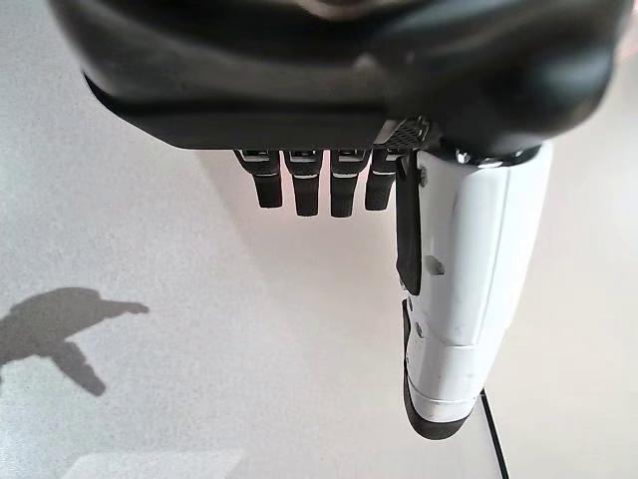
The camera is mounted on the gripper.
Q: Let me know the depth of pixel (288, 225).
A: About 103.9 cm.
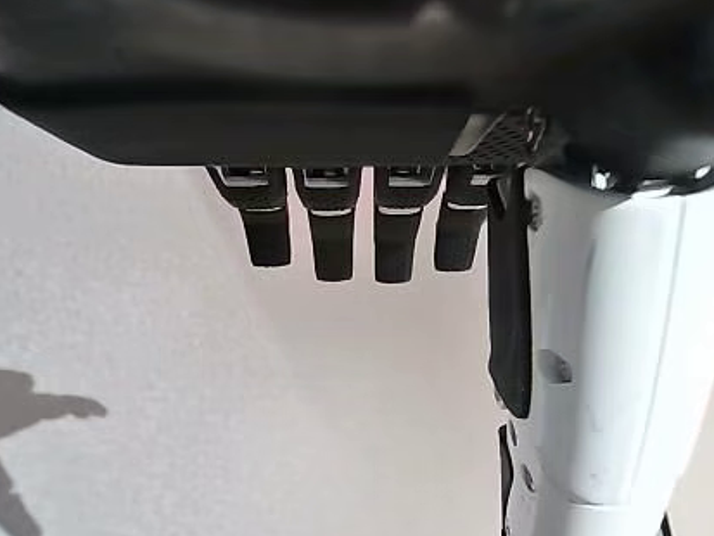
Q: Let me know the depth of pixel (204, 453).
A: About 70.1 cm.
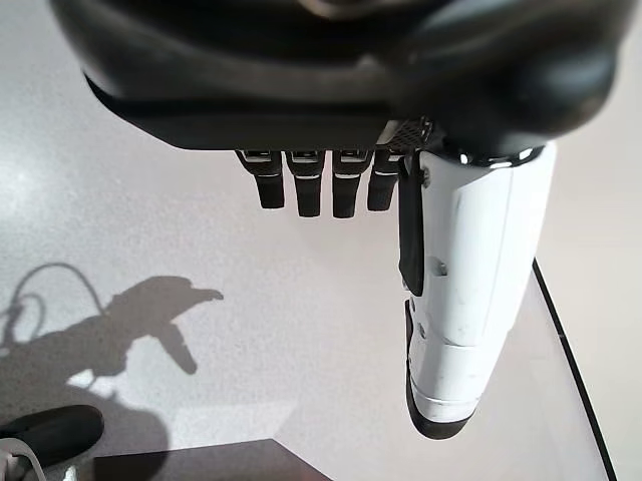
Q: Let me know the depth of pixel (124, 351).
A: About 51.3 cm.
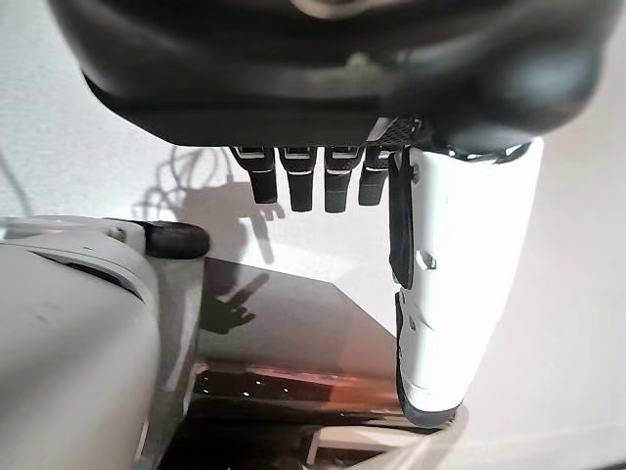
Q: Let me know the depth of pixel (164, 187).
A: About 57.9 cm.
